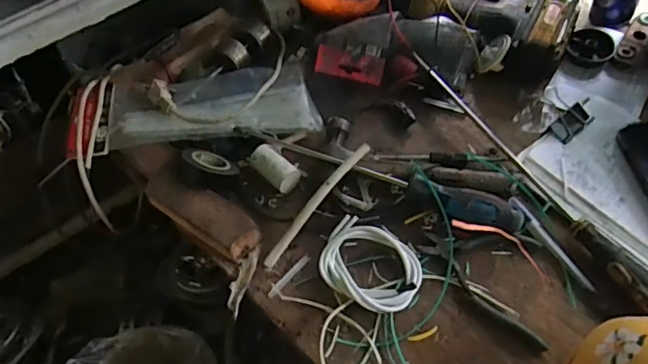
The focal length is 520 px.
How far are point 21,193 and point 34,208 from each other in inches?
1.39

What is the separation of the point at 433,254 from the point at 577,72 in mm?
302

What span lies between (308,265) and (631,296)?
286 millimetres

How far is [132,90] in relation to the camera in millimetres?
600

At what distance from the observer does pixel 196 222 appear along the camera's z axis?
0.508m

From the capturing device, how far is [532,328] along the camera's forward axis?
459mm

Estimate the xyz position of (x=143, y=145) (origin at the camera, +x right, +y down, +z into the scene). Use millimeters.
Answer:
(-195, -40, 560)

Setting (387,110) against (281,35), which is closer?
(387,110)

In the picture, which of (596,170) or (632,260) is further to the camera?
(596,170)

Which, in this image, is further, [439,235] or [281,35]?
[281,35]

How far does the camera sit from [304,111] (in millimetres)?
587

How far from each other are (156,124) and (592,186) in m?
0.462

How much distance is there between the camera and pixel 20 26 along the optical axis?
61.5cm

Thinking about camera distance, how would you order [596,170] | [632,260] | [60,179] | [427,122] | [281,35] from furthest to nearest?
[60,179] > [281,35] > [427,122] > [596,170] > [632,260]

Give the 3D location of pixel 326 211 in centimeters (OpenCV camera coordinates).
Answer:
(0.3, 3.0, 53.3)

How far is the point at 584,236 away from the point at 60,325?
0.739m

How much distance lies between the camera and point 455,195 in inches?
19.57

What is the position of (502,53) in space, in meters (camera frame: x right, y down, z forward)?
(0.206, -0.149, 0.596)

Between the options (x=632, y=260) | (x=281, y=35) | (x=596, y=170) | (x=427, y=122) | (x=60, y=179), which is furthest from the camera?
(x=60, y=179)

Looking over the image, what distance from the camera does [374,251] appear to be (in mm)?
503

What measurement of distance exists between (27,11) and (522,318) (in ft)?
2.065

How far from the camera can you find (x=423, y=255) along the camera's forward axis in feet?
1.630

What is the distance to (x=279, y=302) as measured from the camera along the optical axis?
48.5 cm
